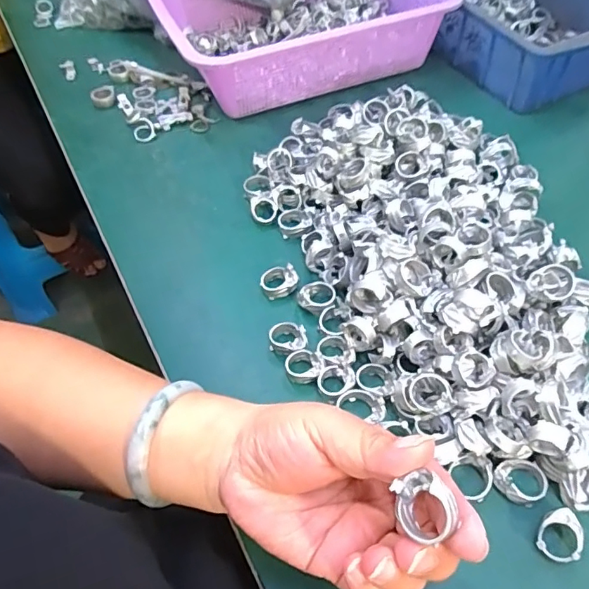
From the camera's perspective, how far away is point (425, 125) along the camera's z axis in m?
0.45

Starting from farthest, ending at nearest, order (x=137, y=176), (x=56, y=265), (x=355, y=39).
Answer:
(x=56, y=265)
(x=355, y=39)
(x=137, y=176)

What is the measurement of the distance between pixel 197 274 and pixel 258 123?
0.21 metres

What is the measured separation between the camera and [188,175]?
1.640ft

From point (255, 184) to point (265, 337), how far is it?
0.559ft

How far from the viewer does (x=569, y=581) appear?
26.2cm

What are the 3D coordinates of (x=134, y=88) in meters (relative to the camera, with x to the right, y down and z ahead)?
(-0.182, -0.233, 0.595)

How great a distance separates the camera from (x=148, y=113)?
562 millimetres

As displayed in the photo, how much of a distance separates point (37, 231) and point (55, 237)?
0.120 ft

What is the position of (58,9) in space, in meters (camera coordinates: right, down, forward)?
(-0.310, -0.373, 0.702)

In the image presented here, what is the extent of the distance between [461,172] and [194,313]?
25.8 centimetres

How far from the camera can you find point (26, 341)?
30.4cm

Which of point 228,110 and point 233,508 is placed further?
point 228,110

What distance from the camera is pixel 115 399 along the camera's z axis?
276mm

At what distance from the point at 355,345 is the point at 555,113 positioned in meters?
0.38

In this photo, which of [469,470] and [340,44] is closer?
[469,470]

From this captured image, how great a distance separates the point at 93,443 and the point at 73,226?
3.244ft

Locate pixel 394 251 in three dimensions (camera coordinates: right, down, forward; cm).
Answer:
(7.0, -2.9, 34.7)

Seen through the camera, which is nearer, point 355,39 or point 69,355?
point 69,355

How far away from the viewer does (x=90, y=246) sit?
1.19 m

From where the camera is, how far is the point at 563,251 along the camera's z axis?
369mm

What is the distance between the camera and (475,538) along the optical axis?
0.18 m

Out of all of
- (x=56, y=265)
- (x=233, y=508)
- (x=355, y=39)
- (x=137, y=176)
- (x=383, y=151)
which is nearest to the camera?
(x=233, y=508)
